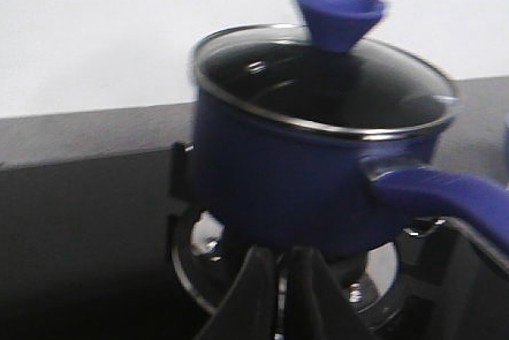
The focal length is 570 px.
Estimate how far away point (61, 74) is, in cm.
55.1
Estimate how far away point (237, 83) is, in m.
0.313
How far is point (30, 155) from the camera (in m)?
0.499
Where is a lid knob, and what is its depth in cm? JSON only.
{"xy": [339, 15], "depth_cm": 31.0}
